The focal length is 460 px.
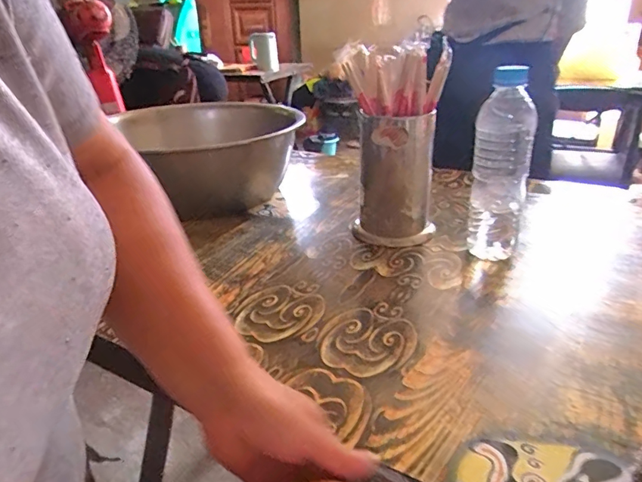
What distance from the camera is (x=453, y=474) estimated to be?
0.313 meters

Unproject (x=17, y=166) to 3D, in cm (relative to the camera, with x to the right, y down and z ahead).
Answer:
(-13.0, -3.2, 19.5)

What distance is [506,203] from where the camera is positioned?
0.594 meters

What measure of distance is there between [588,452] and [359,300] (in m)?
0.252

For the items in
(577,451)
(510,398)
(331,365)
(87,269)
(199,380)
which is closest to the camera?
(87,269)

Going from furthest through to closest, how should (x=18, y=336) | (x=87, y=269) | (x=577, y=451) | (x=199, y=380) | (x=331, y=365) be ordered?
(x=331, y=365) > (x=577, y=451) > (x=199, y=380) > (x=87, y=269) > (x=18, y=336)

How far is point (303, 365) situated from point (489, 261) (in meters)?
0.290

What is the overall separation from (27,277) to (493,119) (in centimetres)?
49.6

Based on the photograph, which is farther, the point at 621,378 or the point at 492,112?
the point at 492,112

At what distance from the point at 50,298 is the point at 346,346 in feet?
0.942

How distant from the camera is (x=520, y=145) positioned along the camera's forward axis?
0.514m

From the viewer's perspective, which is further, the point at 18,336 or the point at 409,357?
the point at 409,357

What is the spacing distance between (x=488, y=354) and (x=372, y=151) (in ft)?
1.018

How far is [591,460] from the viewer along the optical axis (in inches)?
12.56

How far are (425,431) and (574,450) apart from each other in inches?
4.11

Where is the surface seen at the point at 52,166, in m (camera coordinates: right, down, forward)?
(-0.128, -0.036, 0.219)

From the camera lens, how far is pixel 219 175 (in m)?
0.758

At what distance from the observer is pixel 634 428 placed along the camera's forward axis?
0.341m

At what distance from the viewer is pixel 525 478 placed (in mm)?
306

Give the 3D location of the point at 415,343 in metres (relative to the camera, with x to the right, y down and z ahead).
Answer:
(0.091, 0.099, 0.438)

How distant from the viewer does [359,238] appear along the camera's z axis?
654 millimetres

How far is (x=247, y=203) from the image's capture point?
30.09 inches
